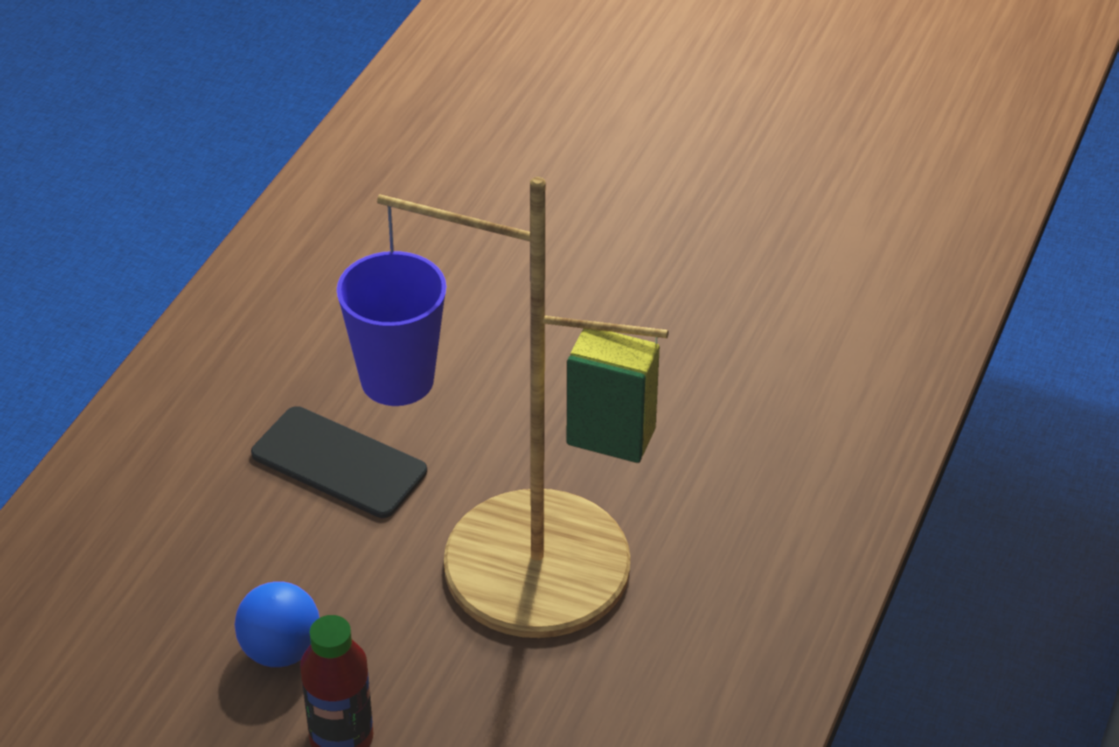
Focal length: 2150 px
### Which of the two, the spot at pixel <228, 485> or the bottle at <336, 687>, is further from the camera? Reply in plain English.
Of the spot at pixel <228, 485> and the bottle at <336, 687>, the one farther from the camera is the spot at pixel <228, 485>.

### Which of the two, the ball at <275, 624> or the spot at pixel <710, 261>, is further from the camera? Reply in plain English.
Of the ball at <275, 624> and the spot at pixel <710, 261>, the one farther from the camera is the spot at pixel <710, 261>.

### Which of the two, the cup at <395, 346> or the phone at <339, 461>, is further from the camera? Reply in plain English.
Of the cup at <395, 346> and the phone at <339, 461>, the one farther from the camera is the phone.

